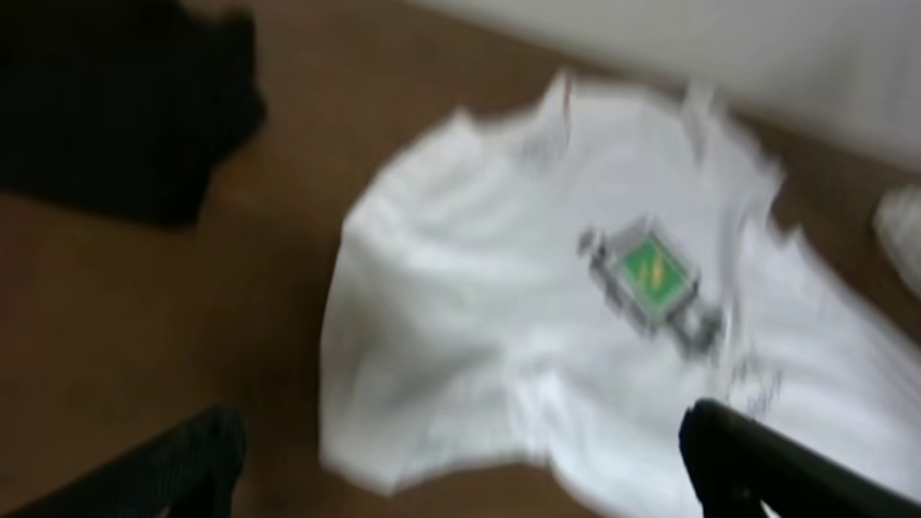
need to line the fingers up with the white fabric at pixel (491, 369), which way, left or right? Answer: right
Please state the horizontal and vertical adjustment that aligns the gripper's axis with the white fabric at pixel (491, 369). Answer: right 0.7 inches / down 5.5 inches
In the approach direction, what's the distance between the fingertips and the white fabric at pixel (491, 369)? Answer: 7.4 inches
